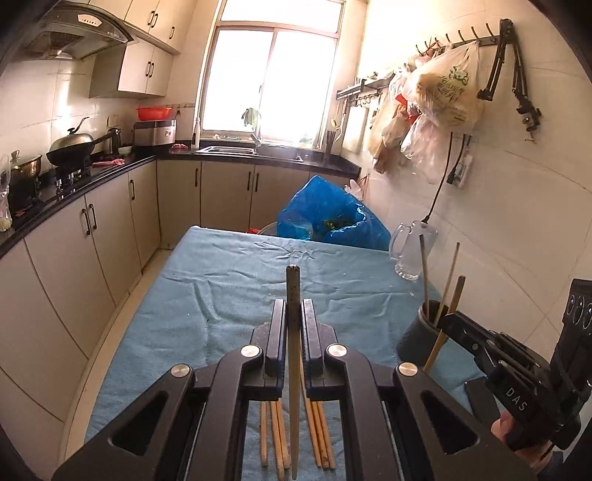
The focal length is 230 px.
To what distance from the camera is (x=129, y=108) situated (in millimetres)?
1248

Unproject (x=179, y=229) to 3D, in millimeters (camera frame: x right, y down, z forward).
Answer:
(-876, -138, 1586)

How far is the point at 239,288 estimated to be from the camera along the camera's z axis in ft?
1.42

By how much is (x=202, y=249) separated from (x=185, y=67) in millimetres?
1927

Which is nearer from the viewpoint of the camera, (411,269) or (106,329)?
(411,269)

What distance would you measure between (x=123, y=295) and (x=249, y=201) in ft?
3.45

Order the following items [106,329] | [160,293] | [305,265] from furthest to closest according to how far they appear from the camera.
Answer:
[106,329]
[305,265]
[160,293]

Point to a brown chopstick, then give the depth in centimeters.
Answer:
[293,296], 11.6 centimeters

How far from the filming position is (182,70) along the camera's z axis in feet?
4.44

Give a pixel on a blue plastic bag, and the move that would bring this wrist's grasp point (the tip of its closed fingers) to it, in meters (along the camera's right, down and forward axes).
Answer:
(329, 218), offset (0.149, -0.155, 0.800)

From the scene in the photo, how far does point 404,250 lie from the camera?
1.879 ft

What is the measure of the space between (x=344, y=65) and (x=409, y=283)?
1945 millimetres

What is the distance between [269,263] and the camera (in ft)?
1.73

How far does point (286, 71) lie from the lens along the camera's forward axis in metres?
1.56

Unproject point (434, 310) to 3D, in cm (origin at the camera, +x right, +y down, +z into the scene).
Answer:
(24.9, 11.0, 33.5)

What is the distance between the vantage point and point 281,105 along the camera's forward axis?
1.73 m

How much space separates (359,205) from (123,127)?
6.191ft

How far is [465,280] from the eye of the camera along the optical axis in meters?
0.54

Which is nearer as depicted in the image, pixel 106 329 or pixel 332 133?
pixel 106 329

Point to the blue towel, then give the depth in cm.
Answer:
[229,296], 41.0 cm
